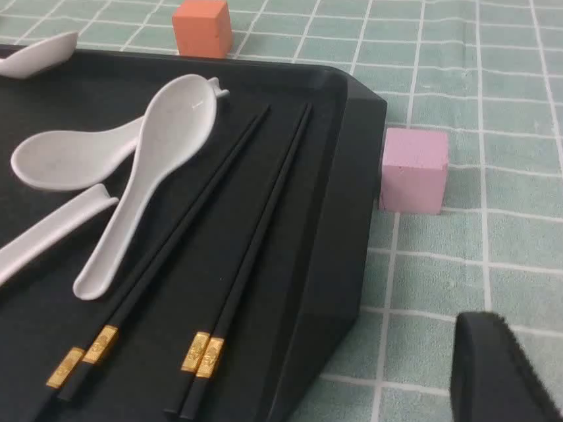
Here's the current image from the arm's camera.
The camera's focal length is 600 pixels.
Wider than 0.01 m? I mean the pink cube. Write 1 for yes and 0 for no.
1
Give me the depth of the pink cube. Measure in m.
Estimated at 0.32 m.
